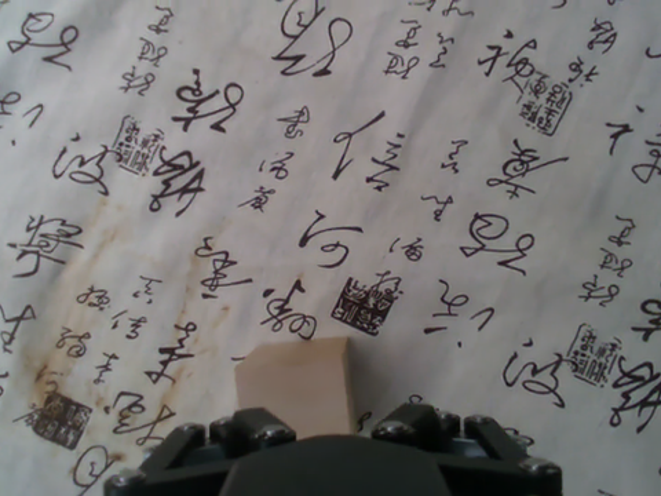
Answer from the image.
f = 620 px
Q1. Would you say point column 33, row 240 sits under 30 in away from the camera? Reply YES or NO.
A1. YES

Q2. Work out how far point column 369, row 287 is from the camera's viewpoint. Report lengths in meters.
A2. Looks like 0.367 m.

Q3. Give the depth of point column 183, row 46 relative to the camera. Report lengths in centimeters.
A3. The depth is 37.4 cm.

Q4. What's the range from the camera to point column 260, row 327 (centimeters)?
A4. It's roughly 37.5 cm from the lens.

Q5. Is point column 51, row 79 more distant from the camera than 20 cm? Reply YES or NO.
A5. YES

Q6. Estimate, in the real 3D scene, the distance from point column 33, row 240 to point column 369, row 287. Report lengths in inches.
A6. approx 8.1 in

